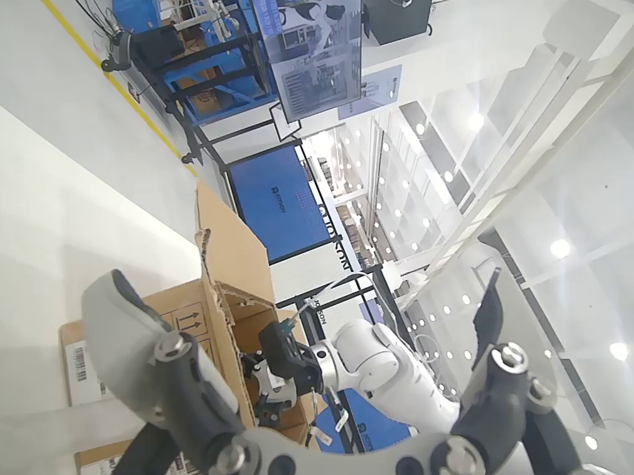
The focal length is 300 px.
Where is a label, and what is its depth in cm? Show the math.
Location: (85, 385)
Opposite edges: (79, 341), (92, 401)
Apparent span = sqrt((92 - 79)^2 + (401 - 341)^2) = 61 px
Physical span: about 6.1 cm
Depth = focal length * physical span / apparent span = 300 * 6.1 / 61 = 30.0 cm
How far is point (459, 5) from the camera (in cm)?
335.3
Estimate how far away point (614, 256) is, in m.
4.296
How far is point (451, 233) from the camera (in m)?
5.982
